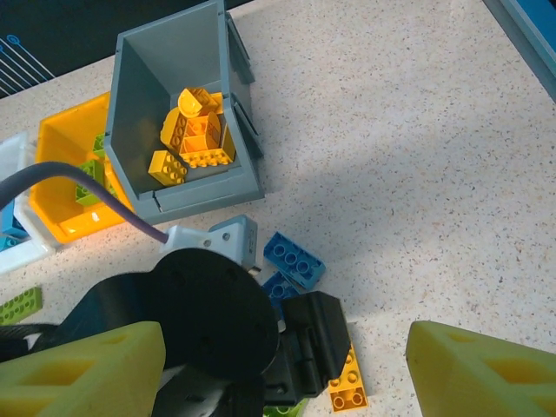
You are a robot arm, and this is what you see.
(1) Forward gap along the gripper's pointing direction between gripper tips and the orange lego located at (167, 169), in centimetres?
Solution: 33.5 cm
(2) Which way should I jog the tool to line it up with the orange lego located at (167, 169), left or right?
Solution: left
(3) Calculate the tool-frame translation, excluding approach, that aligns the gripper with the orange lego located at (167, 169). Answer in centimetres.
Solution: left by 14.3 cm and down by 6.8 cm
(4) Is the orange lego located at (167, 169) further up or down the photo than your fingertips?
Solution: up
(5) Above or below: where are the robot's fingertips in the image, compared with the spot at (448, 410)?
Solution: above
